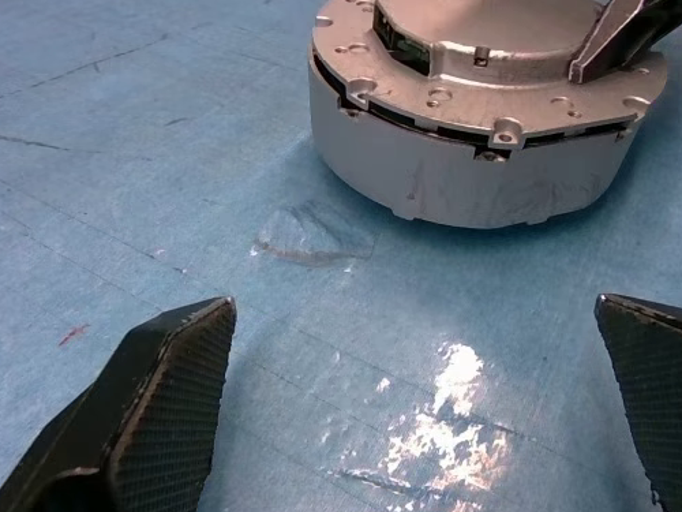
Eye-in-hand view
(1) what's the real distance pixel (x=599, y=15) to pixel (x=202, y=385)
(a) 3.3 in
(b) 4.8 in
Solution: (b)
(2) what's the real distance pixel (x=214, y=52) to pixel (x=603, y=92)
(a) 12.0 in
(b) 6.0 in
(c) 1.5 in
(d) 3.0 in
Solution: (b)
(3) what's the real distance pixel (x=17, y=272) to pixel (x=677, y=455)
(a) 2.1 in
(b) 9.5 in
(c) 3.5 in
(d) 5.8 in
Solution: (d)
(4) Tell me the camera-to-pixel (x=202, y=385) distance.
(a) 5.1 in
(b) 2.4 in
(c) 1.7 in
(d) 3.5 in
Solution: (d)
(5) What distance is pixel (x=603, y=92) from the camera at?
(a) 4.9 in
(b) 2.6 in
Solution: (a)
